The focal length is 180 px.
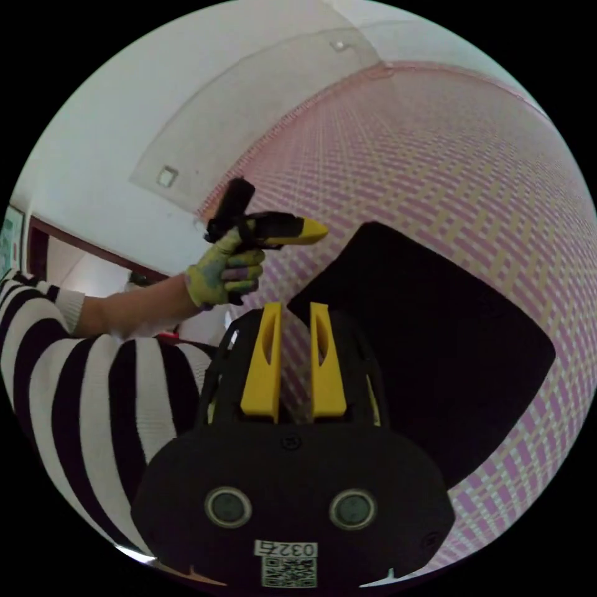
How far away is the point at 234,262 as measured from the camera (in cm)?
20.6

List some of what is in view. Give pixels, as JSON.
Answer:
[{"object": "black pants", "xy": [429, 354]}, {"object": "pink-and-yellow woven mat", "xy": [472, 155]}]

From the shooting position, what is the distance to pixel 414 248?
0.553 feet
